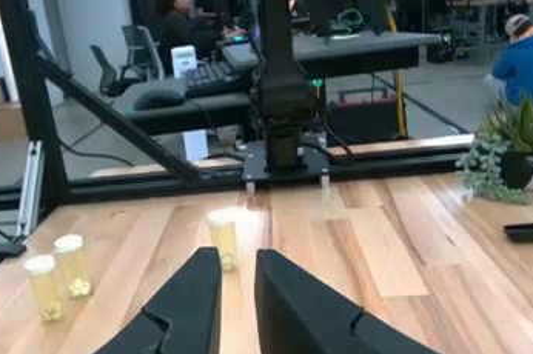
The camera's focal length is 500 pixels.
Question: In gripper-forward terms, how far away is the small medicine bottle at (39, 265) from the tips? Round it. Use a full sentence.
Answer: The gripper's remaining advance to be level with the small medicine bottle at (39, 265) is 31cm.

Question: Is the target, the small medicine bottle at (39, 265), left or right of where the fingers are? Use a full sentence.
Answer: With respect to the fingers, the small medicine bottle at (39, 265) is located on the left.

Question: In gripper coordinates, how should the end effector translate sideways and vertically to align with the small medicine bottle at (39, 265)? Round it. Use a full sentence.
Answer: The sideways and vertical offset from the gripper's axis to the small medicine bottle at (39, 265) is 16cm to the left and 18cm down.

